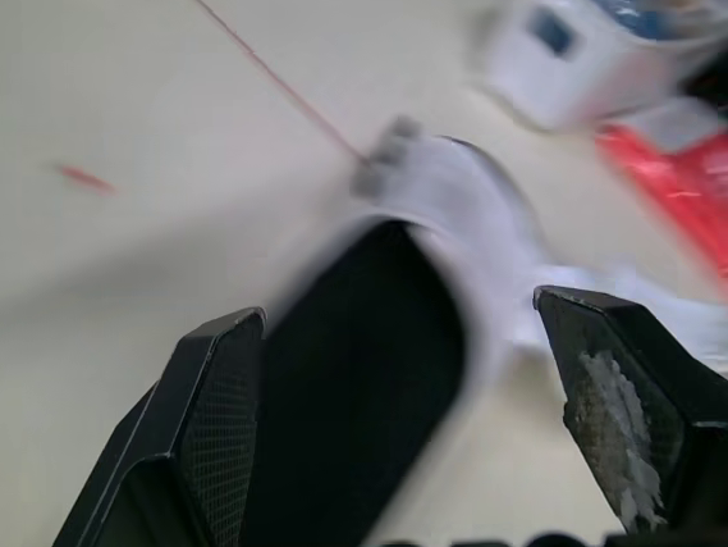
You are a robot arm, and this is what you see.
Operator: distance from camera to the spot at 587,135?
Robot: 37.5 cm.
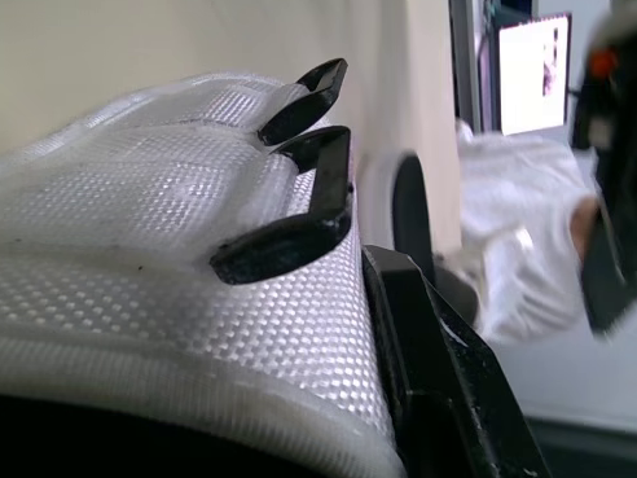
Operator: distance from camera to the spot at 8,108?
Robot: 9.5 cm.
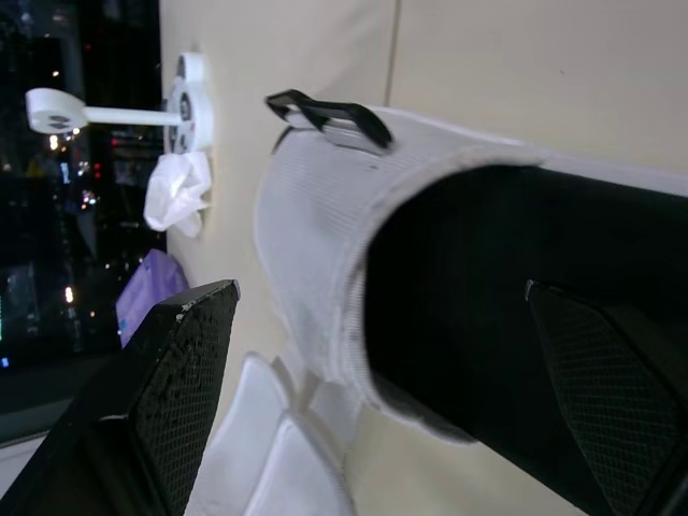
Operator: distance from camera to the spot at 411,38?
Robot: 15.5 cm.
